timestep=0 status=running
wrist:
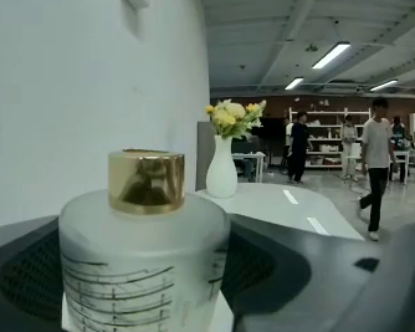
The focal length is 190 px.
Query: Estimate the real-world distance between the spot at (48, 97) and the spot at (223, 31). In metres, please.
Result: roughly 3.219 metres
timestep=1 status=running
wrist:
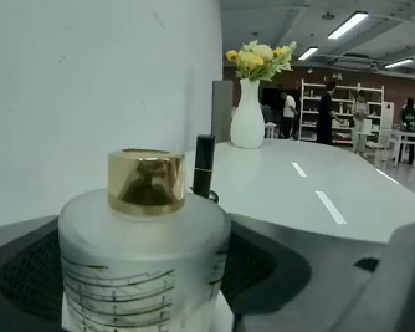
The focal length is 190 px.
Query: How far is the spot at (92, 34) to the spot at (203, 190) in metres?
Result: roughly 0.236 metres
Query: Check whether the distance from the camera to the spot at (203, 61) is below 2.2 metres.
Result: yes
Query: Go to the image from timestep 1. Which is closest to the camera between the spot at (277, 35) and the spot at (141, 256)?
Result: the spot at (141, 256)
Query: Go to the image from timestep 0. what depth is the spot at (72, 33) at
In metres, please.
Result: roughly 0.184 metres
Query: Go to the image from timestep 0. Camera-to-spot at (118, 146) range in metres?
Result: roughly 0.361 metres
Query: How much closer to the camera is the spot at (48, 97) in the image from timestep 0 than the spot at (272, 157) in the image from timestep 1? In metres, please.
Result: 0.365 metres
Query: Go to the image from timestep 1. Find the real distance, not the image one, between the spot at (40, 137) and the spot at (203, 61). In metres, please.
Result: roughly 0.926 metres
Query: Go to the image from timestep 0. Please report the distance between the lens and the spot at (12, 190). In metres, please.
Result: roughly 0.137 metres
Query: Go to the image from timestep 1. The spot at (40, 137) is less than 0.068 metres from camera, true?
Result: no
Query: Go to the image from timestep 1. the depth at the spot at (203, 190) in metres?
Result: roughly 0.234 metres
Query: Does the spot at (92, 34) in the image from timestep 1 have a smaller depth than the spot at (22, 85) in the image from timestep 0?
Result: no
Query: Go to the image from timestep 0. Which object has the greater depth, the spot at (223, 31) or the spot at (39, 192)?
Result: the spot at (223, 31)
